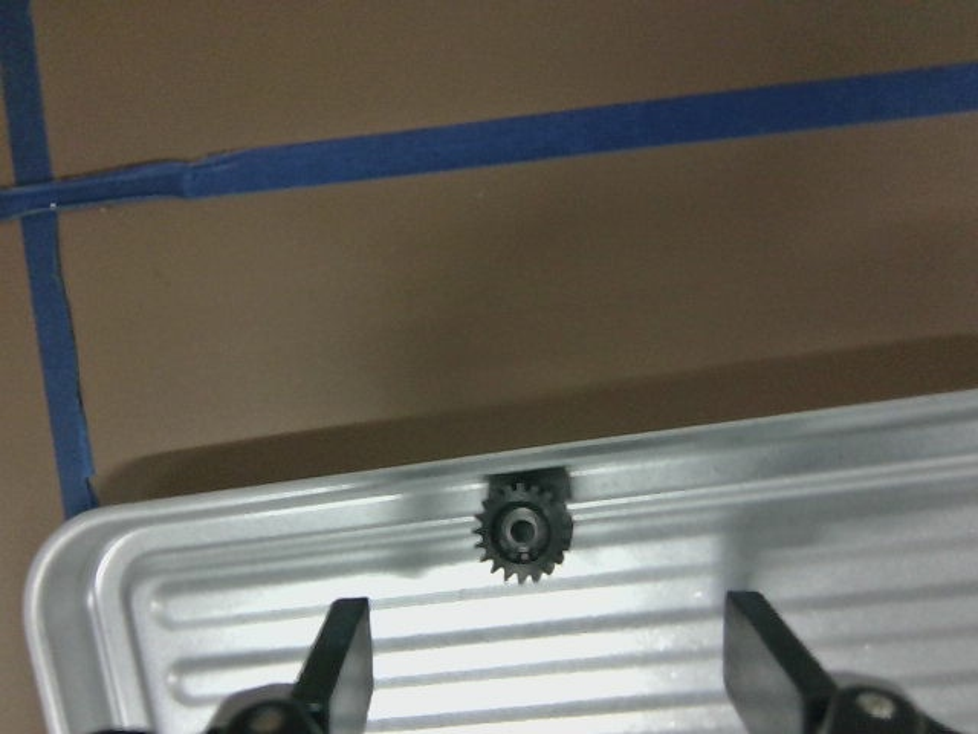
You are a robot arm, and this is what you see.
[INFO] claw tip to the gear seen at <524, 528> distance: 23 millimeters
